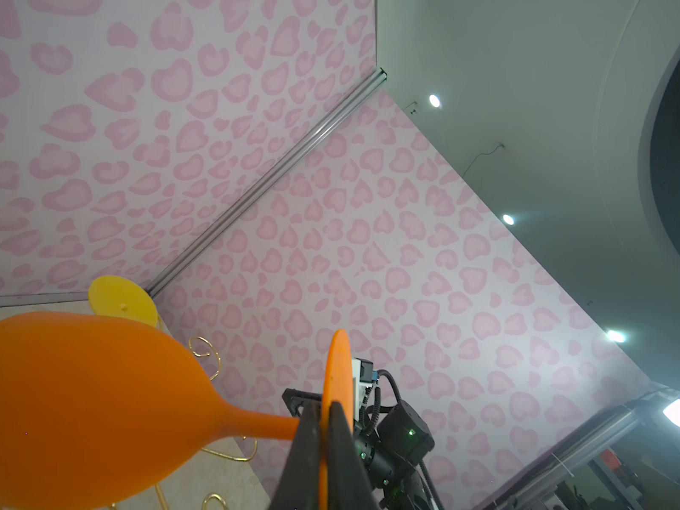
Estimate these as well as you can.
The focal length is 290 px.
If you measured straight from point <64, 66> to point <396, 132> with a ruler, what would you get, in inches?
Roughly 28.9 in.

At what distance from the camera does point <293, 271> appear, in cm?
Roughly 86.4 cm.

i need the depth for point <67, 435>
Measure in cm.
Roughly 9.7 cm.

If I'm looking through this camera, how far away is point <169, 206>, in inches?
Roughly 26.3 in.

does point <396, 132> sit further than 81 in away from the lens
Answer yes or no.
No.

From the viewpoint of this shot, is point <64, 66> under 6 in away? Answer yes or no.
No.

